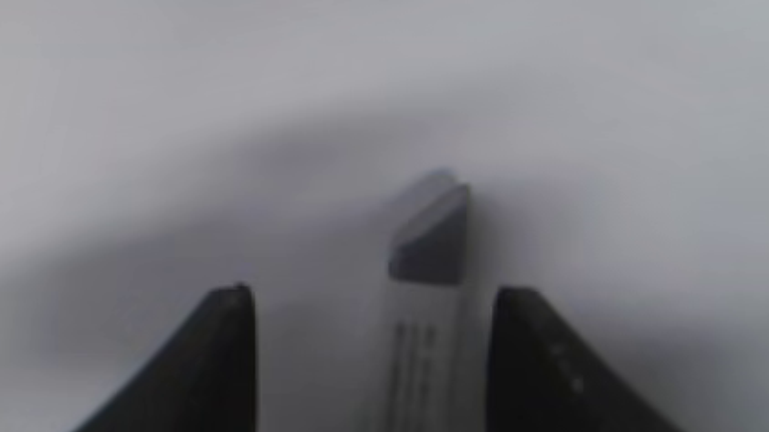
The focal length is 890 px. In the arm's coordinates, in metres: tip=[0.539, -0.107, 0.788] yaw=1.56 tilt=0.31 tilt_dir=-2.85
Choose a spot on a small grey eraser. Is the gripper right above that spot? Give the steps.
Small grey eraser: at (421, 401)
Going straight down, the gripper lands at: (367, 347)
Offset right in the image ≈ 0.007 m
Offset up in the image ≈ -0.007 m
Image right, in the arm's axes = (cos(yaw), sin(yaw)) = (cos(1.56), sin(1.56)) = (0.011, 1.000)
Image up, in the arm's axes = (-sin(yaw), cos(yaw)) = (-1.000, 0.011)
Move = offset right * image right + offset up * image up = 0.007 * (0.011, 1.000) + (-0.007) * (-1.000, 0.011) = (0.007, 0.007) m
New position = tip + move = (0.539, -0.107) + (0.007, 0.007) = (0.546, -0.100) m
Distance to move = sqrt(0.007^2 + 0.007^2) = 0.010 m
Lined up (within 0.02 m)? 0.010 < 0.02, so yes
